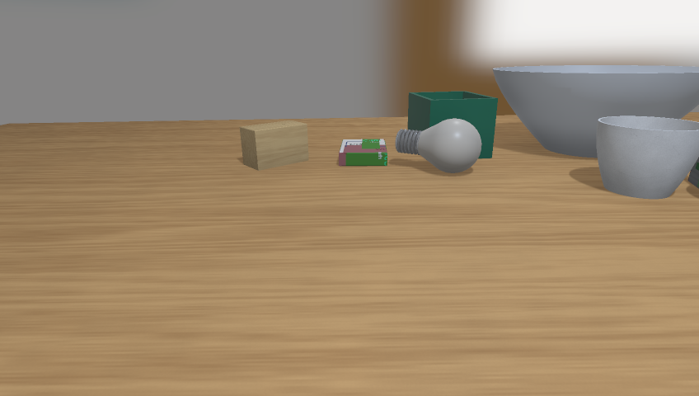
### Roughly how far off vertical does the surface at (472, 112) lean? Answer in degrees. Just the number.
0

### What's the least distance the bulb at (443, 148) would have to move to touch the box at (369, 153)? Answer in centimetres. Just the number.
1.1

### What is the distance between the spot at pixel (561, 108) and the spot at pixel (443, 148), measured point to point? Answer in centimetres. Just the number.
14.2

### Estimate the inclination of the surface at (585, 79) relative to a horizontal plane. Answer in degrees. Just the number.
70

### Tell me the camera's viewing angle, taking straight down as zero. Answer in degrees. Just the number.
71

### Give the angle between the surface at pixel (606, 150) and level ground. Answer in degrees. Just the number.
79

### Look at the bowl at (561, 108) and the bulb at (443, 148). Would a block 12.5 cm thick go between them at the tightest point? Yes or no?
No.

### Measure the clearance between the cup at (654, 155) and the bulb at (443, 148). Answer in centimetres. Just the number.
9.7

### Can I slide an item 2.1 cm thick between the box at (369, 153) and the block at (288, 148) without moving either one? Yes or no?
Yes.

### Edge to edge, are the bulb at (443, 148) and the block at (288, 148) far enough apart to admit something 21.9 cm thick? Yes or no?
No.

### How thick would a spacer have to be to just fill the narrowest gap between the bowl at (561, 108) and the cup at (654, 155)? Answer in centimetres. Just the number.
2.4

